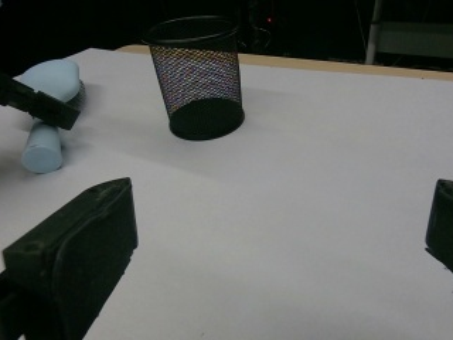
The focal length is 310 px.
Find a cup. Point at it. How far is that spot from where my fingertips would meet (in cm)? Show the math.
Where the fingertips would meet: pixel (277, 187), depth ≈ 11.2 cm
Cup: pixel (191, 43), depth ≈ 25.1 cm
Ahead = object depth - fingertip depth = 25.1 - 11.2 = 13.9 cm
Right of the fingertips ≈ -5.9 cm
Down from the fingertips ≈ -11.0 cm
Total distance = √(ahead² + right² + down²) = √(13.9² + (-5.9)² + (-11.0)²) = 18.7 cm
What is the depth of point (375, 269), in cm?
18.2
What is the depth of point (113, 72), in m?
0.492
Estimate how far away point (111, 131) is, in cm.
34.2
